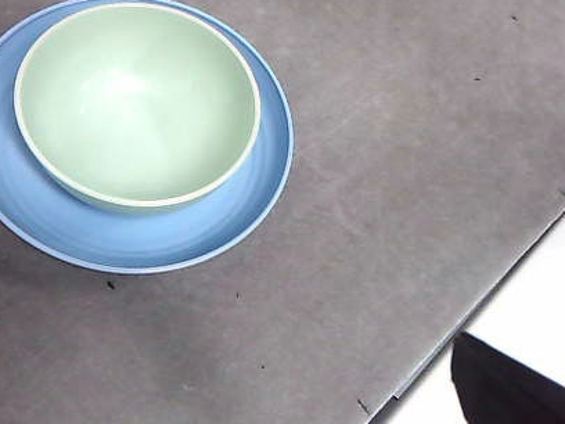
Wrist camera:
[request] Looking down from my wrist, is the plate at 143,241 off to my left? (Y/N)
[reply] Y
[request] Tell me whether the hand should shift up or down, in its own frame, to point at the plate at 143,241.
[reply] down
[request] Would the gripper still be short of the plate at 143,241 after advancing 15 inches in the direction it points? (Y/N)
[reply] N
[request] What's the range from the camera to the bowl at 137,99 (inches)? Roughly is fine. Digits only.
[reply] 16
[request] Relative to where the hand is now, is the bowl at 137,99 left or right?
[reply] left
